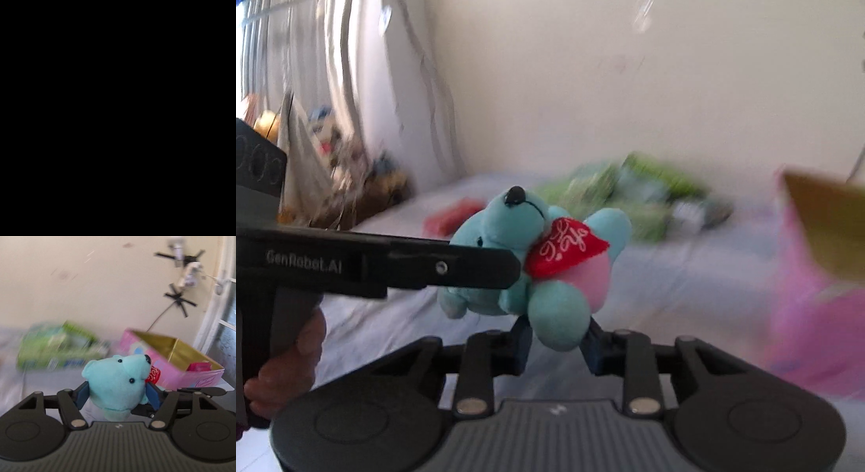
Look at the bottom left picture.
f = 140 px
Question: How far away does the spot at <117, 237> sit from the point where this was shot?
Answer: The spot at <117, 237> is at a depth of 34.2 centimeters.

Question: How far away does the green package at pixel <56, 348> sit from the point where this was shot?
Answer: The green package at pixel <56, 348> is at a depth of 28.0 centimeters.

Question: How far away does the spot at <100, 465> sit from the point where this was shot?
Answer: The spot at <100, 465> is at a depth of 3.7 centimeters.

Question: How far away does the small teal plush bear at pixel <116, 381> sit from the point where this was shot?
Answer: The small teal plush bear at pixel <116, 381> is at a depth of 12.1 centimeters.

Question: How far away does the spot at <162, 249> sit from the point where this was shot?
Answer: The spot at <162, 249> is at a depth of 40.2 centimeters.

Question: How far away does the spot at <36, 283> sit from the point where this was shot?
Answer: The spot at <36, 283> is at a depth of 34.5 centimeters.

